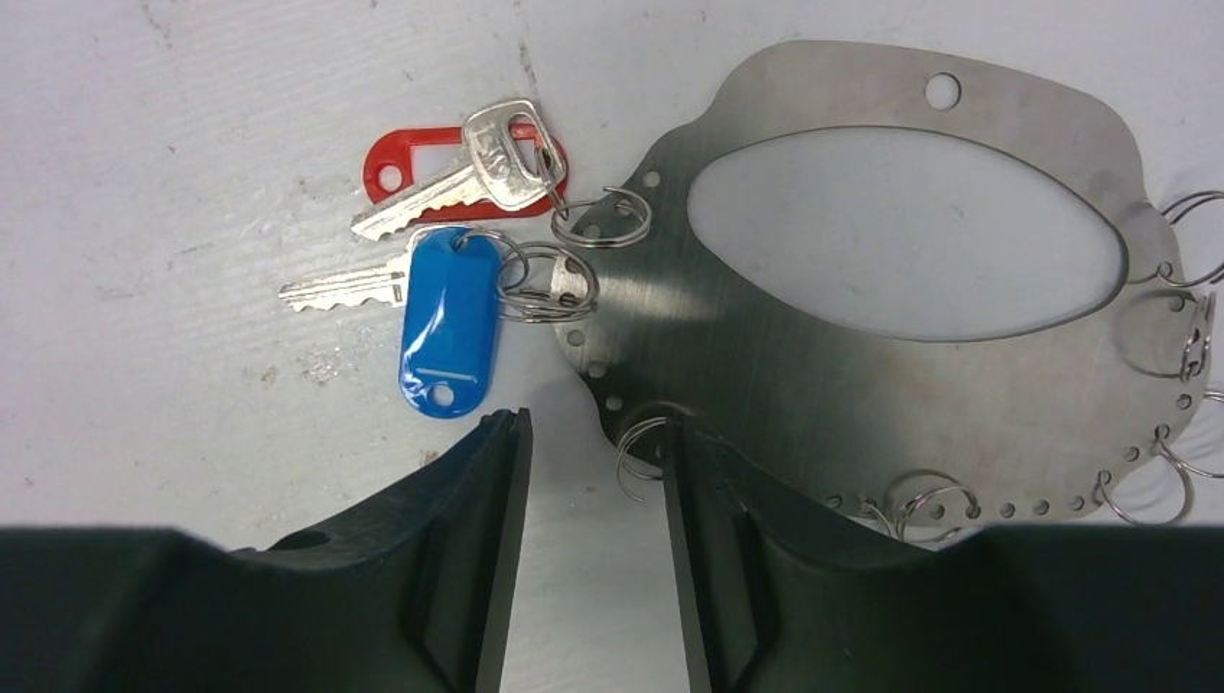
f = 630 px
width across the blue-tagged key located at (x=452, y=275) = 23 millimeters.
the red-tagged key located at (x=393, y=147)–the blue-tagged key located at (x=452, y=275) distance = 34 millimeters.
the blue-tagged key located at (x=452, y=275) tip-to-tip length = 48 millimeters.
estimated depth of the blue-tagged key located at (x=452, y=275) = 151 millimeters.
